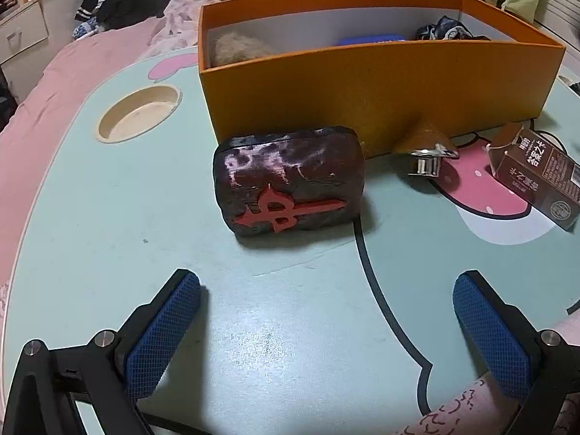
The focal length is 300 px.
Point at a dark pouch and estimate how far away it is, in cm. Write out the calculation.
Position in the image: (288, 179)
Opposite edges: (215, 190), (364, 172)
Size in the image = sqrt((364 - 215)^2 + (190 - 172)^2) = 150 px
Actual size ≈ 5.6 cm
Depth = focal length * actual size / size in the image = 300 * 5.6 / 150 = 11.2 cm
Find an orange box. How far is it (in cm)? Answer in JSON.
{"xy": [376, 89], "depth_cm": 12.8}
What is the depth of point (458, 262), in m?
0.12
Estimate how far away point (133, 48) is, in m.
0.68
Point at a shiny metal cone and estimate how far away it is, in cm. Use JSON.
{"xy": [430, 152], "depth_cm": 13.5}
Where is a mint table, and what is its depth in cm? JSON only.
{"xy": [278, 349], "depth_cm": 9.6}
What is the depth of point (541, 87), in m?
0.17
